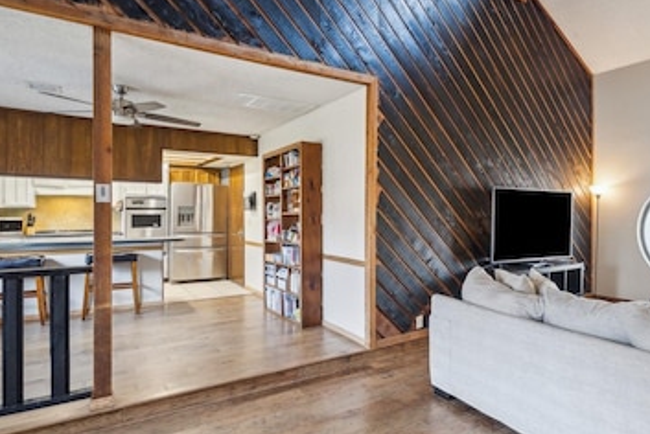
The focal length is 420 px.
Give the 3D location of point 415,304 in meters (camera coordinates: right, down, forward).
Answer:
(0.90, 0.83, 3.87)

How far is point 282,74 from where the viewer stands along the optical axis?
3503mm

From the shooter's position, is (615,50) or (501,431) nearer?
(501,431)

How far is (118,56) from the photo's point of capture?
3.39 metres

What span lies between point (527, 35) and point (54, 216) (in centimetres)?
717

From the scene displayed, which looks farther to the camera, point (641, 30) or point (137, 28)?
point (641, 30)

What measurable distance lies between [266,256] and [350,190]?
1832 mm

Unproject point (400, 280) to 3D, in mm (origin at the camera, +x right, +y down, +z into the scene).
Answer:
(743, 587, 3807)

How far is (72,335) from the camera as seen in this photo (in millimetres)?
4415

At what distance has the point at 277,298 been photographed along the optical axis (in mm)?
4977

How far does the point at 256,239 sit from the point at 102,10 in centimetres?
406

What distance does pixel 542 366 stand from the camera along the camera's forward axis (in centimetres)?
195

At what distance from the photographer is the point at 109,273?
9.01 ft

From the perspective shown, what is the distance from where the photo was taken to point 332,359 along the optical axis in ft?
10.9

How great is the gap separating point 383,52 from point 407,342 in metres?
2.64

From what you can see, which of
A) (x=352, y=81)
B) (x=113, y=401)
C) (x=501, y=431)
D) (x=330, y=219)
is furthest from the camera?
(x=330, y=219)

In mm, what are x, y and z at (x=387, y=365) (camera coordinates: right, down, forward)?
(549, 1199, 3360)

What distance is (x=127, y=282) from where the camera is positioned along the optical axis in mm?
5548

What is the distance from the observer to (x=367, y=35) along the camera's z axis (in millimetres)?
3584

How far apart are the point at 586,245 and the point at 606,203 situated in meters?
0.66

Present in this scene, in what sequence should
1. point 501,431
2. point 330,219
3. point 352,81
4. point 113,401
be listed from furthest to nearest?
1. point 330,219
2. point 352,81
3. point 113,401
4. point 501,431

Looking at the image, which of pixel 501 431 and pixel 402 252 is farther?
pixel 402 252

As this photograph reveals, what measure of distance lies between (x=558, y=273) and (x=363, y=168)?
8.73 feet
